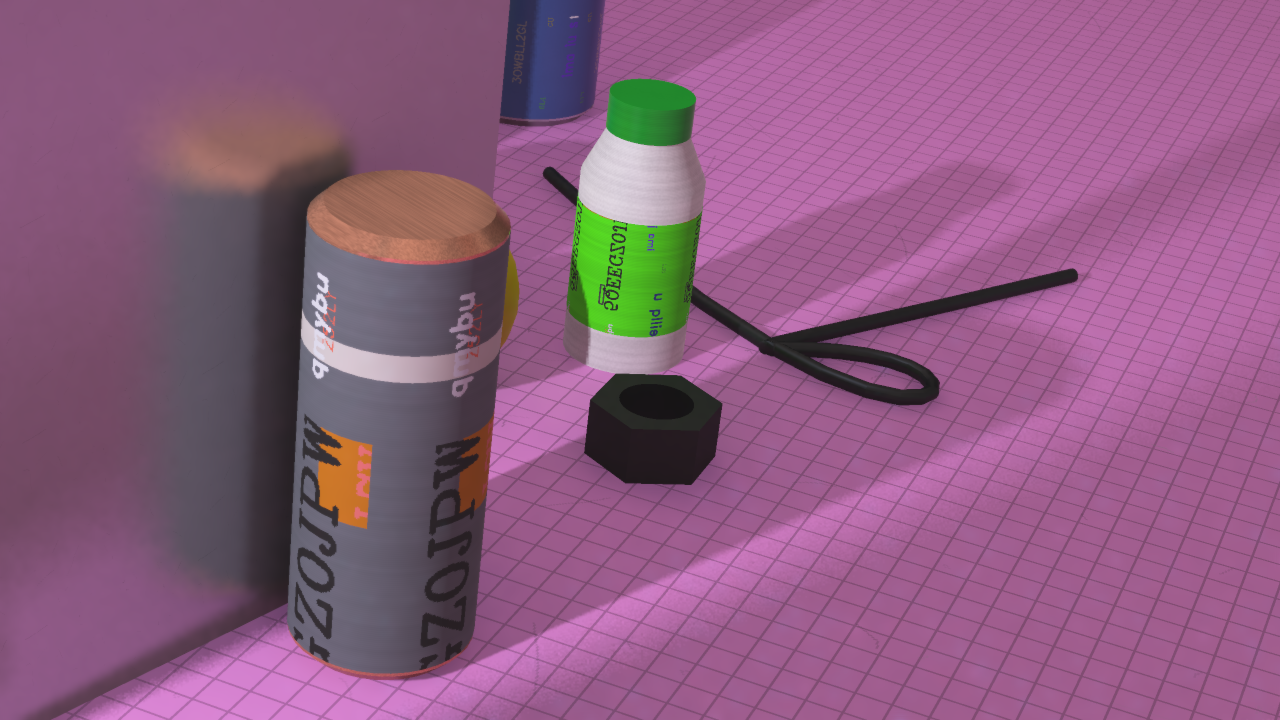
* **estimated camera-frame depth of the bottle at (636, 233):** 806 mm.
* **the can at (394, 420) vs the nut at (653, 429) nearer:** The can.
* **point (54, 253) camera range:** 558 mm.
